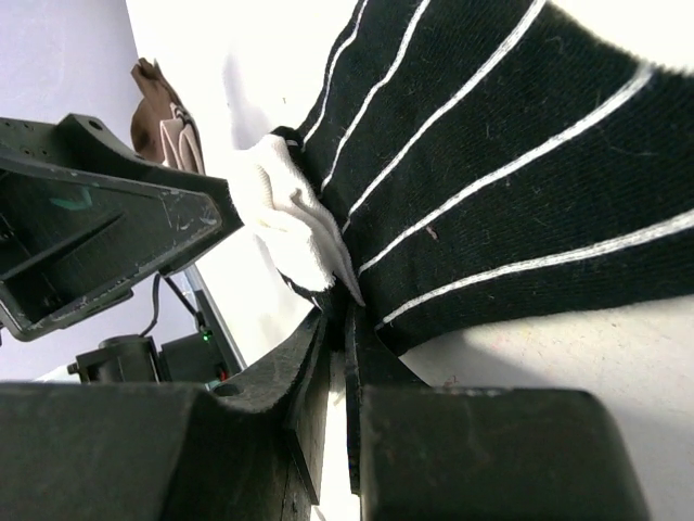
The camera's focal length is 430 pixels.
If I'm looking through this camera, how far away is the point at (362, 56)? Give it in millimeters. About 99 mm
what is the distance from camera to the point at (422, 263) minus the distance to the point at (550, 274)
Give it in millimeters. About 28 mm
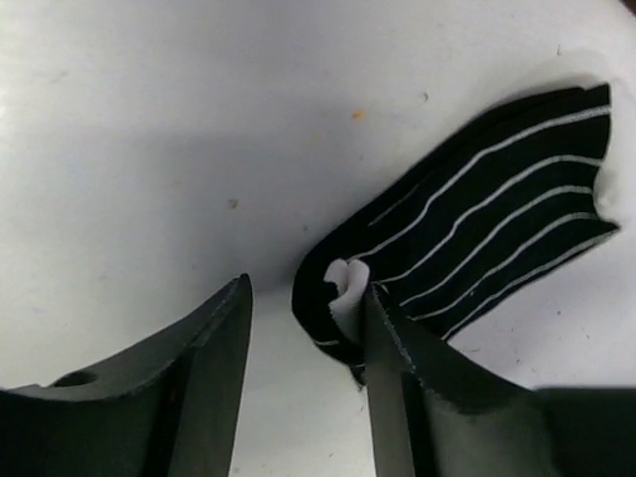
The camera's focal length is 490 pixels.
If I'm looking through this camera, how far away is the point at (216, 68)? Give it in millimeters. About 120 mm
what is the distance from camera to the point at (346, 116) minus the distance to the point at (139, 392)
Give it in millimeters. About 73 mm
